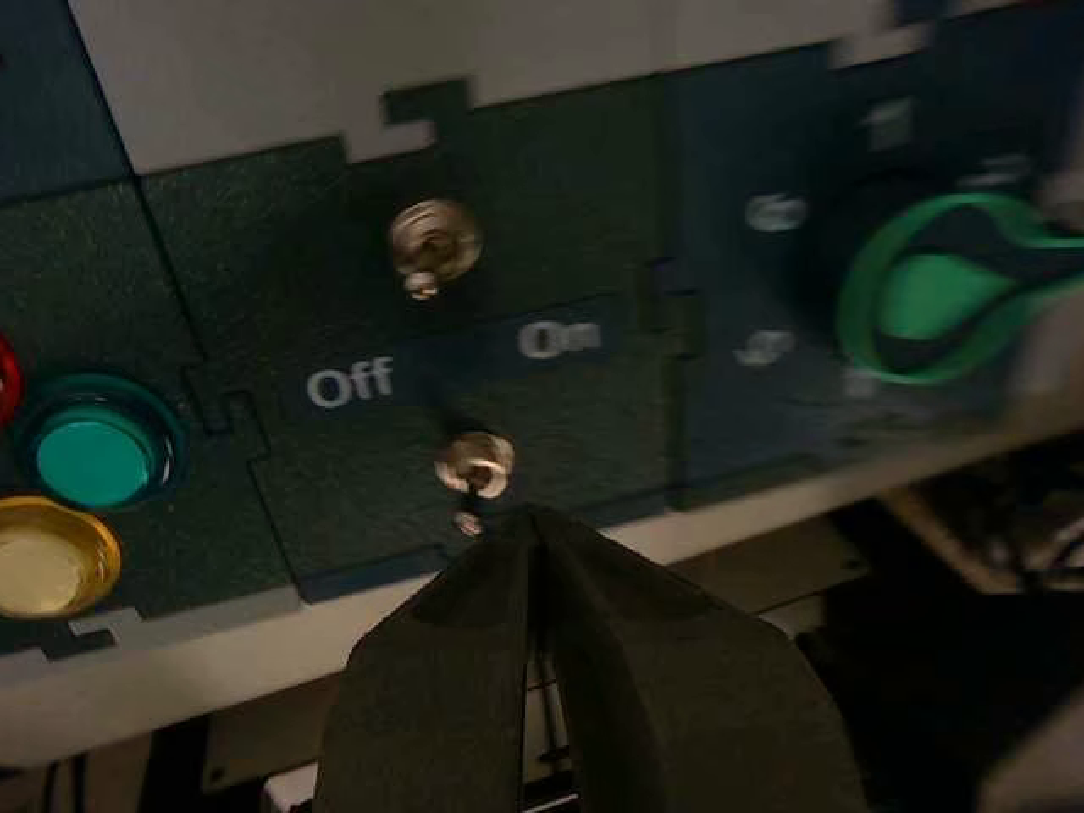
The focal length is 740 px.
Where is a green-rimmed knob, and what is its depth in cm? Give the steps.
Position in the image: (95, 431)
Edge pixels: (99, 375), (99, 508)
Apparent span = 508 - 375 = 133 px
Real span ≈ 2.8 cm
Distance = focal length × real span / apparent span = 740 × 2.8 / 133 = 15.6 cm
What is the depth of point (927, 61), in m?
0.149
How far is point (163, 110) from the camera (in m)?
0.126
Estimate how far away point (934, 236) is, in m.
0.145
